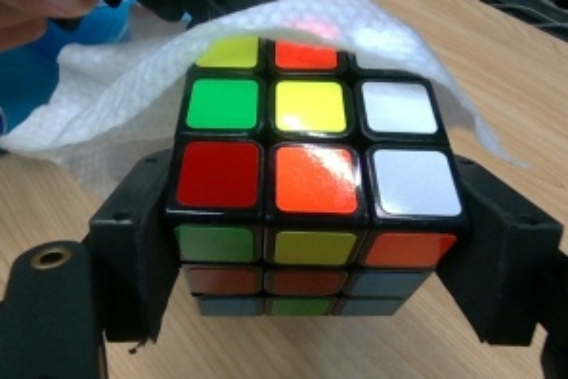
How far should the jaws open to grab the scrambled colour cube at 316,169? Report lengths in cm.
around 4.8 centimetres

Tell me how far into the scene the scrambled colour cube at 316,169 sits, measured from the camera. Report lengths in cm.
around 6.9 centimetres

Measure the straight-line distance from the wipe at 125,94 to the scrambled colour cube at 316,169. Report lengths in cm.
around 5.5 centimetres

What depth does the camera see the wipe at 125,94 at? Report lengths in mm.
around 100 millimetres

